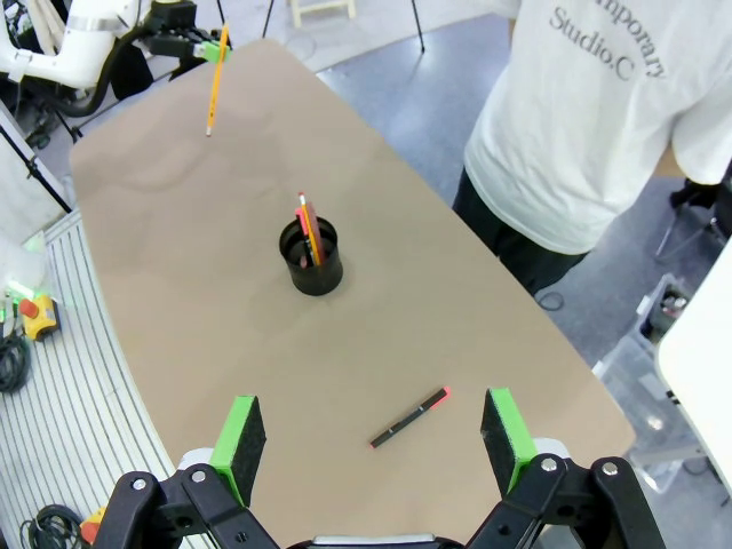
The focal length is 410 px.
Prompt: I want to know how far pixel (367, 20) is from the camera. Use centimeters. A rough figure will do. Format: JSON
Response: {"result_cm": 248}

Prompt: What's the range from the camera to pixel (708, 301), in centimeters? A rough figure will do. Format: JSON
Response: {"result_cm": 61}

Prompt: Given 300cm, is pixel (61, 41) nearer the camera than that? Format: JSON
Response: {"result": true}

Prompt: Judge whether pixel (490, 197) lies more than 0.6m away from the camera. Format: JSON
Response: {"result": true}

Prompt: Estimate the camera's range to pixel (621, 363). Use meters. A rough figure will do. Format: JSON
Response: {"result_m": 1.39}

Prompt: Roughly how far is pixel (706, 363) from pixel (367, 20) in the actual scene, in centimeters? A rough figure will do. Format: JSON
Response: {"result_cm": 282}

